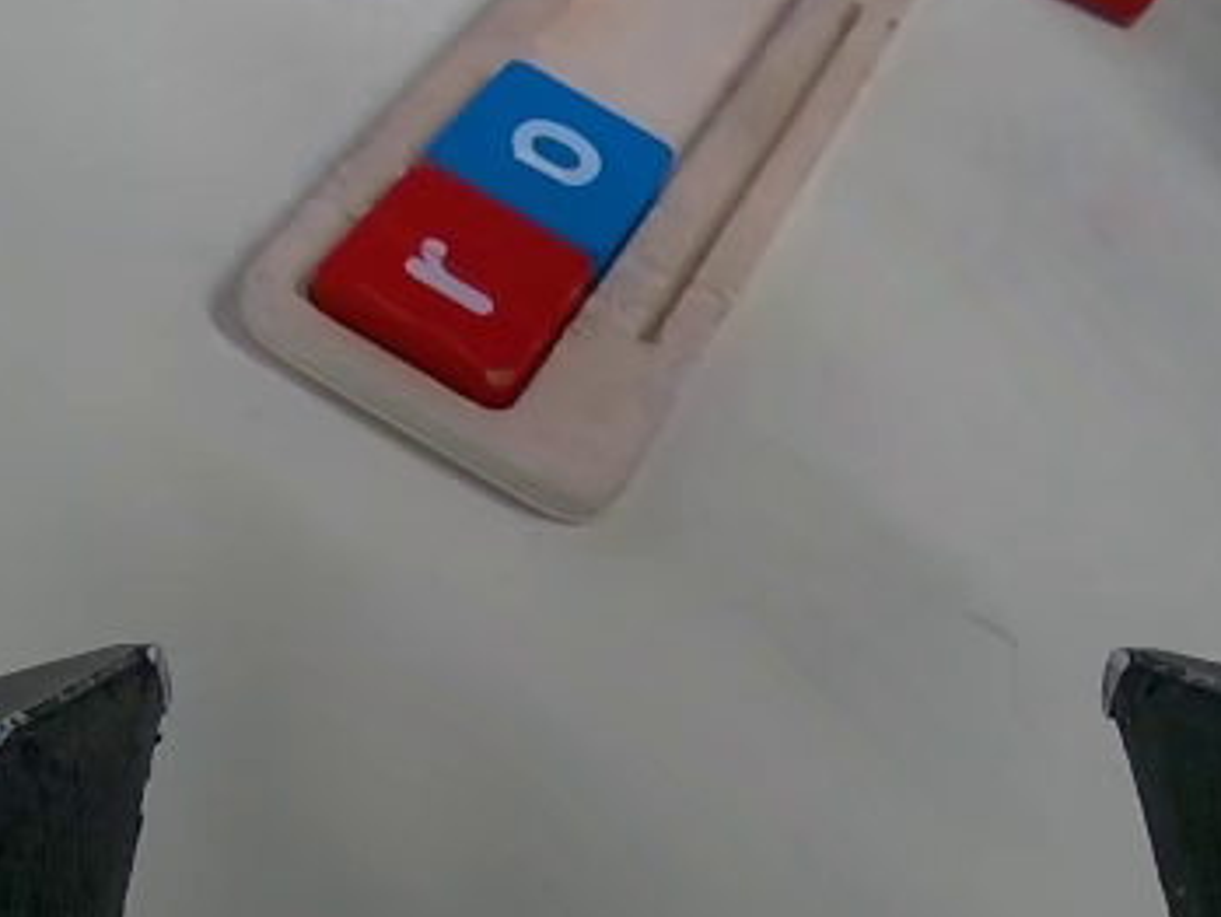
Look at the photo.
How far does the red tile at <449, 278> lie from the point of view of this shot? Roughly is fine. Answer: 19 centimeters.
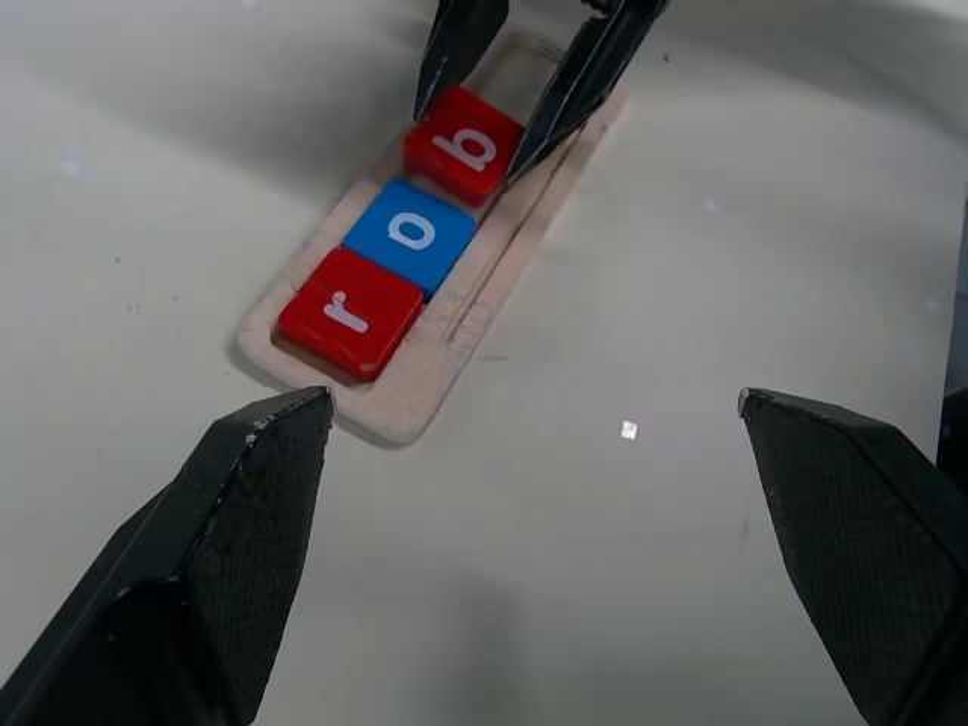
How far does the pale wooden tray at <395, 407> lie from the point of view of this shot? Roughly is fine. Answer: 17 centimeters.
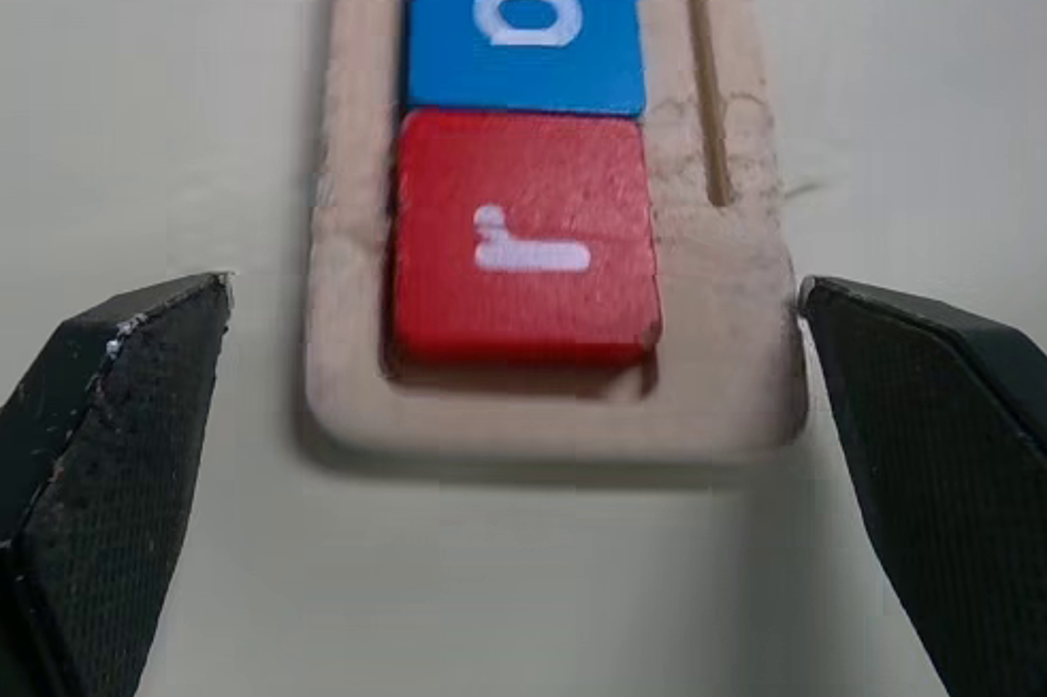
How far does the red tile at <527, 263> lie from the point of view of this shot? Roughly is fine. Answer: 9 centimeters.
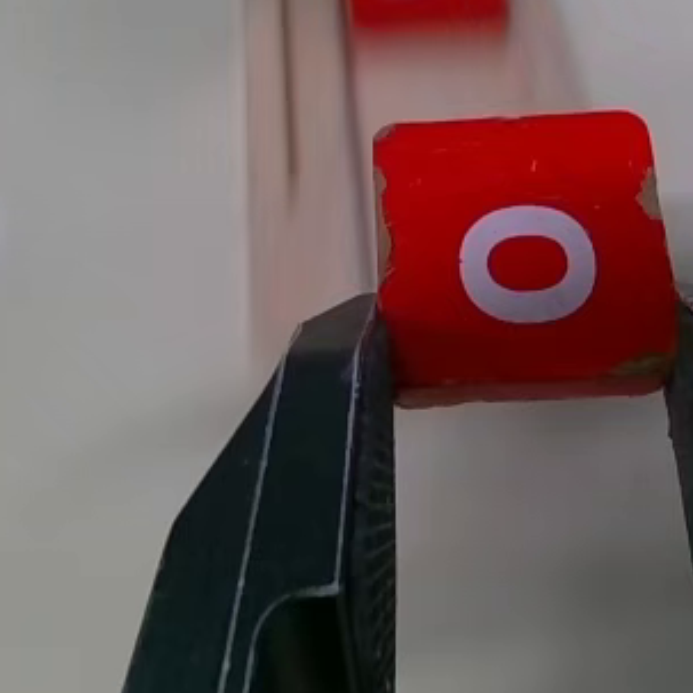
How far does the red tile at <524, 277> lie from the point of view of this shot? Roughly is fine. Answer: 9 centimeters.
